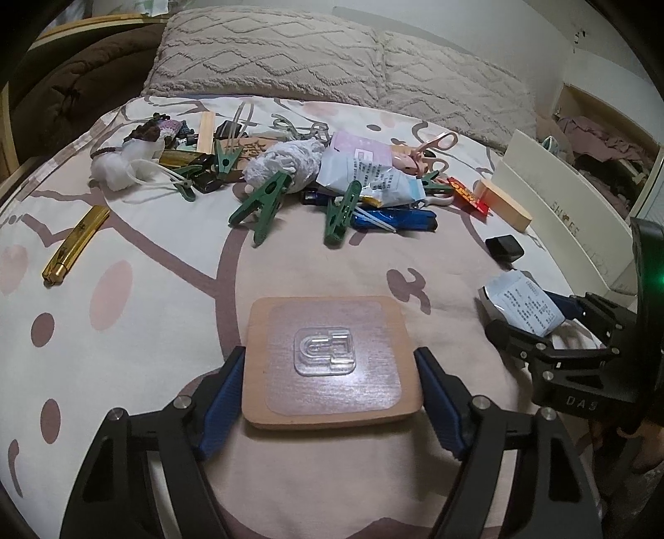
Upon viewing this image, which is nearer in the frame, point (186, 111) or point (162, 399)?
point (162, 399)

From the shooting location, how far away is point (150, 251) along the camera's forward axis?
0.436 feet

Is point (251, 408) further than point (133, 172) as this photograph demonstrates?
No

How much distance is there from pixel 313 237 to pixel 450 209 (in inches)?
6.32

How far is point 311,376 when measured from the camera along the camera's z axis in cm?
9.5

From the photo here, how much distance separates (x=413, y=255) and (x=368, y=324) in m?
0.087

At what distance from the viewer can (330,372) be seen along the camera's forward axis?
9.6cm

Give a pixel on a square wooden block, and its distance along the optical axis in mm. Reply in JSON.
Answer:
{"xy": [324, 319], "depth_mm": 112}

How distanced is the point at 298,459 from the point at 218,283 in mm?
99

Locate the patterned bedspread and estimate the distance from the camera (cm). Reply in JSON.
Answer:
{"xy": [166, 265], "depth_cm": 13.0}

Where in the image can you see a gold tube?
(77, 245)

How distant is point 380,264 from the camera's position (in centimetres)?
16.3

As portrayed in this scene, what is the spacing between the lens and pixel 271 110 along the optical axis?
348 mm

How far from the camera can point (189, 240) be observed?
149mm

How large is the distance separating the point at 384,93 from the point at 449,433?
76.6 cm

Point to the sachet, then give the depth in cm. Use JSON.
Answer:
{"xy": [525, 304], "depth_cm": 14.4}

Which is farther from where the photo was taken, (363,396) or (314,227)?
(314,227)

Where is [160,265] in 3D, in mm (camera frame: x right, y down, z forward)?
(-101, -11, 129)

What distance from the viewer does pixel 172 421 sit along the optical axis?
0.198 ft

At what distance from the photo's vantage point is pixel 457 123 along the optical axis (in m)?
0.577

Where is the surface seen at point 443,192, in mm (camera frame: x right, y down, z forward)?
(120, -98, 239)
